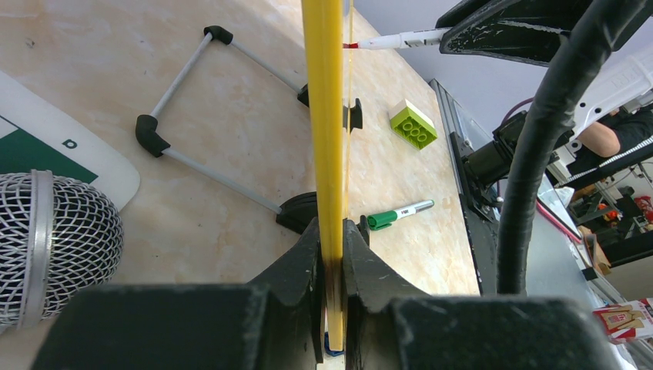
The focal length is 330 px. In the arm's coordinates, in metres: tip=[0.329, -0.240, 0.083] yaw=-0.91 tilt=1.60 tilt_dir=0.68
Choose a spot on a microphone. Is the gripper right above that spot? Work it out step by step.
Microphone: at (60, 219)
Where the gripper would land: (253, 286)
Offset right in the image ≈ -0.092 m
Offset up in the image ≈ -0.025 m (as if seen from straight overhead; perspective puts the point's pixel above the landing spot)
Image right, in the arm's axes = (cos(yaw), sin(yaw)) = (cos(-0.91), sin(-0.91)) = (0.614, -0.790)
Image up, in the arm's axes = (-sin(yaw), cos(yaw)) = (0.790, 0.614)
Move = offset right * image right + offset up * image up = -0.092 * (0.614, -0.790) + (-0.025) * (0.790, 0.614) = (-0.076, 0.057) m
Target = tip + move = (0.329, -0.240) + (-0.076, 0.057) = (0.253, -0.183) m
Length of the move = sqrt((-0.076)^2 + 0.057^2) = 0.095 m
Lined up (within 0.02 m)? 0.095 >= 0.02, so no
